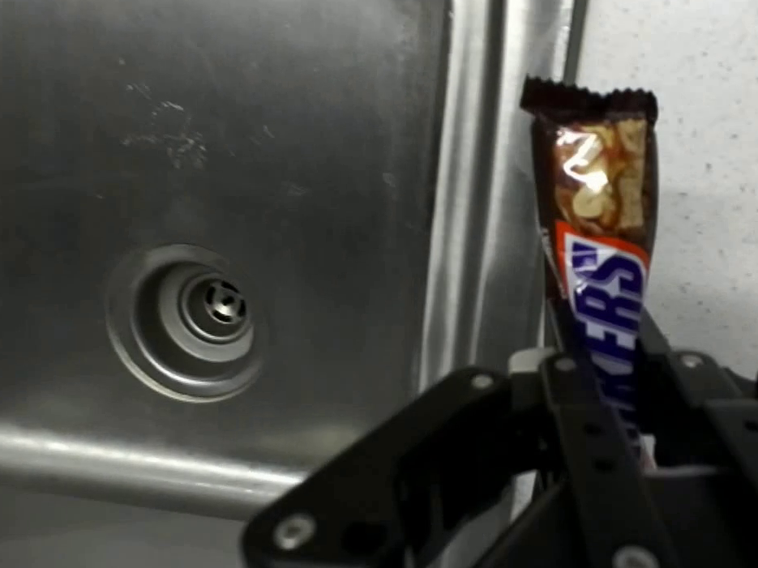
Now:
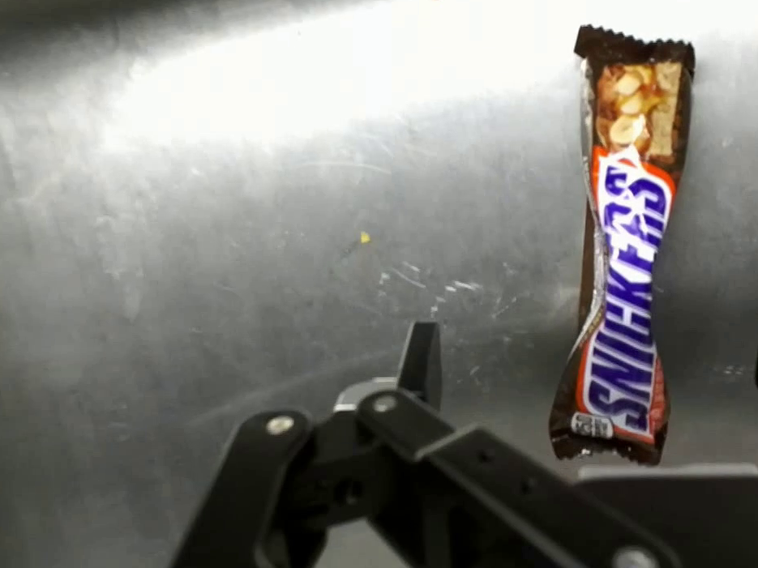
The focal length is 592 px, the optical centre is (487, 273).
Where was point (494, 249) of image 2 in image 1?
[193, 90]
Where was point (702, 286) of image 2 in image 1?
[294, 141]
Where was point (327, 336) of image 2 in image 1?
[93, 112]
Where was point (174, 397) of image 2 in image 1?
out of view
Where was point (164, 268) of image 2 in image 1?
[2, 45]
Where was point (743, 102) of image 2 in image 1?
[326, 52]
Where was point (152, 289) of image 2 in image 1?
out of view
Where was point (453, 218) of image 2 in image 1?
[173, 67]
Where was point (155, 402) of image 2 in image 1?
out of view
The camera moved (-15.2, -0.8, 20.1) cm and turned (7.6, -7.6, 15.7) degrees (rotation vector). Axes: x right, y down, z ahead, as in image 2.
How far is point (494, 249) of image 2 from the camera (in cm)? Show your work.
In image 1: (193, 90)
Lens distortion: small
Corrected for the turn = (193, 90) rotated by (-7.6, 7.6, -15.7) degrees = (265, 249)
Shift in x = 265 − 494 = -229 px
Pixels from centre = 265 − 487 = -222 px
Depth = (focal length × move right − pixels from centre × move ahead) / shift = (592 × (-15.2) − (-222) × 20.1) / (-229) = (-8998.4 − (-4462.2)) / (-229) = -4536.2 / (-229) = 19.8 cm
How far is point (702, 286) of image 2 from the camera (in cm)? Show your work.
In image 1: (294, 141)
Lens distortion: small
Corrected for the turn = (294, 141) rotated by (-7.6, 7.6, -15.7) degrees = (363, 267)
Shift in x = 363 − 702 = -339 px
Pixels from centre = 363 − 487 = -124 px
Depth = (focal length × move right − pixels from centre × move ahead) / shift = (592 × (-15.2) − (-124) × 20.1) / (-339) = (-8998.4 − (-2492.4)) / (-339) = -6506 / (-339) = 19.2 cm
